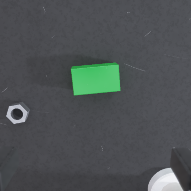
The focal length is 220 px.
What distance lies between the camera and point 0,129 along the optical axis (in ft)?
1.32

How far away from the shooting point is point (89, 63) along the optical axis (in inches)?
15.00

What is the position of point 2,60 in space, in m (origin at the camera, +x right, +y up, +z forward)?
(-0.158, 0.060, 0.374)

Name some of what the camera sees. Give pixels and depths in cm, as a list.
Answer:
- nut (14, 116): 38.8 cm
- block (95, 79): 34.6 cm

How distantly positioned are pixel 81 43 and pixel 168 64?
15.8 cm

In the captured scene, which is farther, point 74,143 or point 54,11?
point 74,143

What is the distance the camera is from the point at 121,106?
402 mm

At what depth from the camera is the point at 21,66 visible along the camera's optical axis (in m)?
0.38

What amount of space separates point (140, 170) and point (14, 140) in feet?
0.82

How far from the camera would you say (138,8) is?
0.36 meters

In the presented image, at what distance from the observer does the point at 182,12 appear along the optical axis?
0.37 meters

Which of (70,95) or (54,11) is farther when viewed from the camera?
(70,95)

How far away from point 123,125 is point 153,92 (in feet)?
0.27

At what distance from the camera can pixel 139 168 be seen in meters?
0.43

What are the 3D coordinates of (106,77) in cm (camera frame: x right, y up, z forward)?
(1.7, 2.9, 34.6)

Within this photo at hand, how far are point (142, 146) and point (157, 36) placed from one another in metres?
0.21

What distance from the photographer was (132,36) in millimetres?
373
